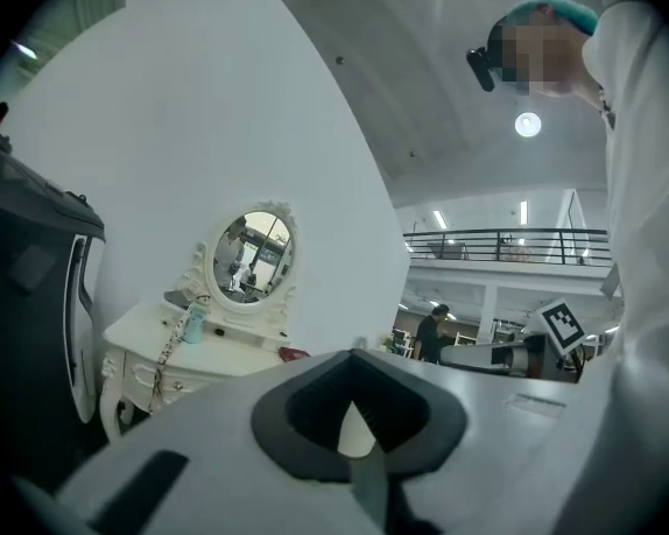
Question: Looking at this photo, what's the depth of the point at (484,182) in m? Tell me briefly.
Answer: It's roughly 3.69 meters from the lens.

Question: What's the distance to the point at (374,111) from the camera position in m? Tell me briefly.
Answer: 3.66 meters.

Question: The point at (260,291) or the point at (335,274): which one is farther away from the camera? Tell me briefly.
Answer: My answer is the point at (335,274).

